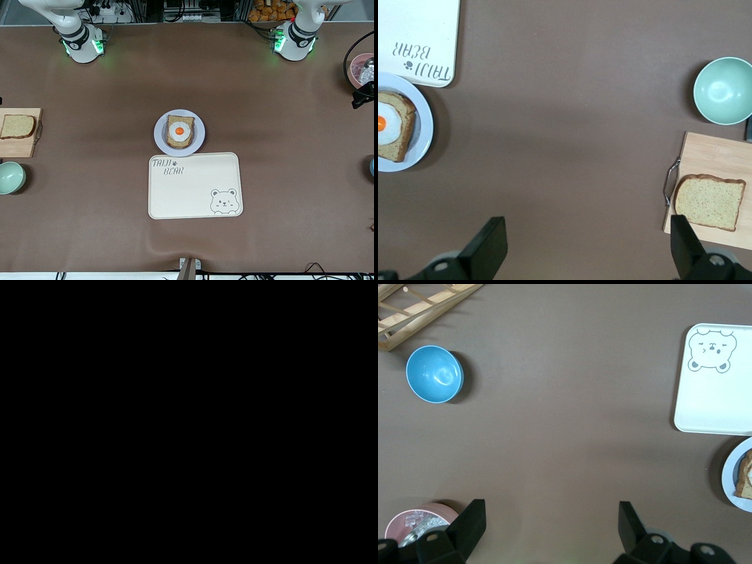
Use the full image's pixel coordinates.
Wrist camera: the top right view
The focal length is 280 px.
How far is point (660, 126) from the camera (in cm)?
60.7
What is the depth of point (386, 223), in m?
0.664
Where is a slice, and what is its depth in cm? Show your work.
Location: (710, 201)
Opposite edges: (675, 194), (739, 206)
Size in pixels = √((739 − 675)² + (206 − 194)²) = 65 px
Actual size ≈ 14.6 cm
Depth = focal length × actual size / size in pixels = 280 × 14.6 / 65 = 62.9 cm
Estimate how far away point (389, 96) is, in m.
0.590
